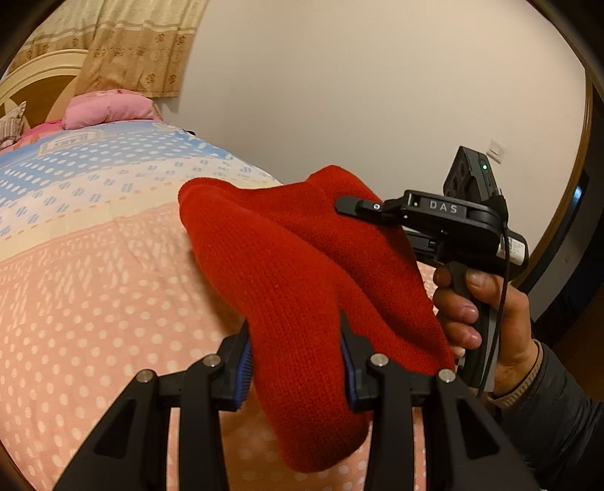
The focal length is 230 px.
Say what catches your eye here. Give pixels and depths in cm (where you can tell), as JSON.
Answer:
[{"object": "red knitted garment", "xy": [287, 272], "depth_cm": 11.4}, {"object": "pink pillow", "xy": [105, 109]}, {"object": "plain wall", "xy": [339, 94], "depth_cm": 107.0}]

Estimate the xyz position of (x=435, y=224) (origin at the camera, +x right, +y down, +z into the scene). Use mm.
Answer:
(106, -27, 151)

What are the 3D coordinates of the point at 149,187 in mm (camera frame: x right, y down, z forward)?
(-276, -137, 359)

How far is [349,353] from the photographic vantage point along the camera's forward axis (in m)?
0.083

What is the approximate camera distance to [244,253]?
12.5 cm

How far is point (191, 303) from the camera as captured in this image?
0.207m

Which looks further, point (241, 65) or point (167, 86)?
point (241, 65)

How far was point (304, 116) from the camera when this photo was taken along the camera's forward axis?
126.1cm

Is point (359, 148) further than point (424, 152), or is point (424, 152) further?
point (359, 148)

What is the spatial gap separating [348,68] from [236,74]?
3.225ft

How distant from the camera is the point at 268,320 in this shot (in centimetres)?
10.0

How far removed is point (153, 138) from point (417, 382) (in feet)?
2.941

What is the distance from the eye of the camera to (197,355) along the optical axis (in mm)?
166

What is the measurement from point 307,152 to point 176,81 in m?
1.163

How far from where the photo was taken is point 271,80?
1267 millimetres

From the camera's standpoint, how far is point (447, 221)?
0.136m

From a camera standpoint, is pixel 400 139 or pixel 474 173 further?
pixel 400 139

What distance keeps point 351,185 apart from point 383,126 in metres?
1.097
